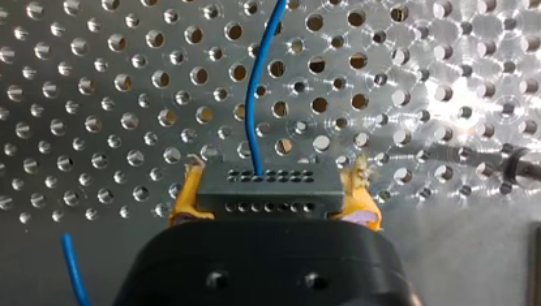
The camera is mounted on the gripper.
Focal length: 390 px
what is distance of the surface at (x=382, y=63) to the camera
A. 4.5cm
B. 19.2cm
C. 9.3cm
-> B
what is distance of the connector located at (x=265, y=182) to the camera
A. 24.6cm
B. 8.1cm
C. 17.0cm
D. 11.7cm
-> D
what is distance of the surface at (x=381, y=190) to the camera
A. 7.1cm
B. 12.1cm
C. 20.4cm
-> C
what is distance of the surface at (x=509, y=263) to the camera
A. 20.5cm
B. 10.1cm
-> A
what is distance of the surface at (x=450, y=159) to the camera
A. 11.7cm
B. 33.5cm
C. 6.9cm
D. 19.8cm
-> D
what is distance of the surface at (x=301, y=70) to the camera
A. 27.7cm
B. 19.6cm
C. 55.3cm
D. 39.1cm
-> B
